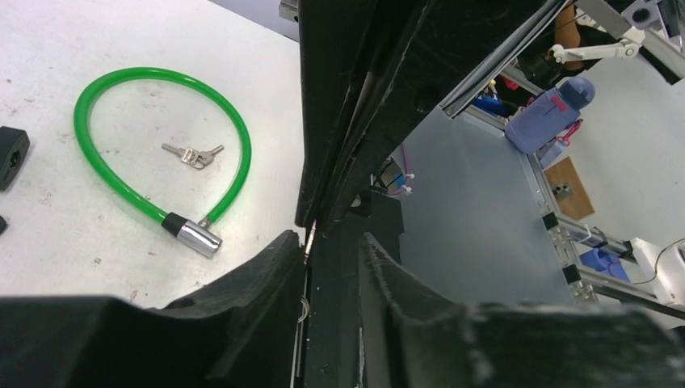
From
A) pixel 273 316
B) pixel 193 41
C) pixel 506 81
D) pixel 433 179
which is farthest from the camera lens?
pixel 506 81

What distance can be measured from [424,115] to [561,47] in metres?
1.34

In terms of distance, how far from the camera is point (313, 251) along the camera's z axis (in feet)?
1.38

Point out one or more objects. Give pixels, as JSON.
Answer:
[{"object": "green cable lock", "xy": [157, 73]}]

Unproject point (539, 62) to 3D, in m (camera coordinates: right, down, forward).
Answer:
(0.707, -0.483, 1.232)

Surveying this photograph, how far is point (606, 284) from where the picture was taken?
26.51 inches

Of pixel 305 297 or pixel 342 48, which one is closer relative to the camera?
pixel 342 48

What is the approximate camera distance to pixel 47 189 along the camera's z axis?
0.32 m

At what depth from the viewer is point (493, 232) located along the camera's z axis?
2.059 ft

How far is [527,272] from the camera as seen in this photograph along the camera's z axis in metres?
0.61

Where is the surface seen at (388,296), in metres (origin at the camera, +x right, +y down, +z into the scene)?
(0.011, 0.022, 0.079)

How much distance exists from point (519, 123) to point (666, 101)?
198.9cm

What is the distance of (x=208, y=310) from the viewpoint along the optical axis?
0.218ft

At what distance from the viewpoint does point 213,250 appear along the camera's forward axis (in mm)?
349

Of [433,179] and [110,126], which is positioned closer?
[110,126]

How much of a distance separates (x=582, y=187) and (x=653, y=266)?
6.119 ft

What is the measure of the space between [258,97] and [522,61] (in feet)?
3.80

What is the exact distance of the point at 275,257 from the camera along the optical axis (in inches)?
4.28
